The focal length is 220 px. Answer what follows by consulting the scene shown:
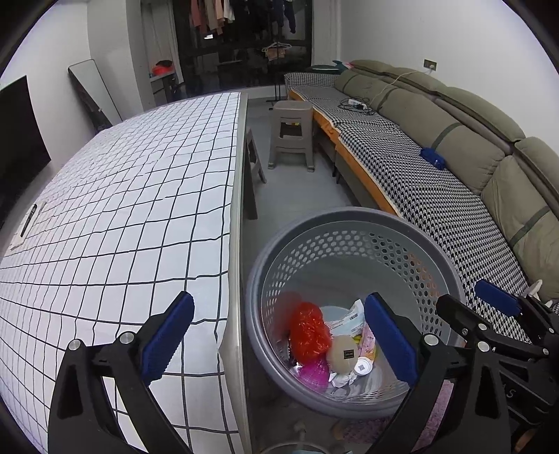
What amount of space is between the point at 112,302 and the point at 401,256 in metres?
0.392

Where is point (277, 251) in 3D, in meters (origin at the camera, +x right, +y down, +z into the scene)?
(-0.003, 0.021, 0.259)

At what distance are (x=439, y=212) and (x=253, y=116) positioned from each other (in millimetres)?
2659

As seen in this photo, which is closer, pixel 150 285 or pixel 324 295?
pixel 150 285

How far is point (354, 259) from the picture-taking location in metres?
0.347

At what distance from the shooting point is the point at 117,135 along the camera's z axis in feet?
1.948

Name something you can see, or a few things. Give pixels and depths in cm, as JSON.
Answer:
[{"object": "grey plastic stool", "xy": [291, 136], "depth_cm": 151.5}, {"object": "houndstooth cover", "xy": [436, 185], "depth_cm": 77.3}, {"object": "white grid cloth", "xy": [122, 195], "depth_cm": 30.2}, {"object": "grey perforated trash basket", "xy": [352, 223], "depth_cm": 30.0}]

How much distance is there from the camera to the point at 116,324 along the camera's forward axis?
157 millimetres

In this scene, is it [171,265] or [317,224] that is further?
[317,224]

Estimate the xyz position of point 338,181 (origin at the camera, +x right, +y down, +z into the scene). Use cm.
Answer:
(44.0, -39.5, 152.7)

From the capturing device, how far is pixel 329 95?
1859 mm

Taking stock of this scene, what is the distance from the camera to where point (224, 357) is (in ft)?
0.452

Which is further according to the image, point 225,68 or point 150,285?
point 225,68

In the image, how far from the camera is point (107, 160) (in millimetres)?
431

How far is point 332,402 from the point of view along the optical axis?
0.133 m

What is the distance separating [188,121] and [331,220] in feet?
1.733

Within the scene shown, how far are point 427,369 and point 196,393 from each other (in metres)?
0.156

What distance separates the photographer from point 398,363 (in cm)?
6.4
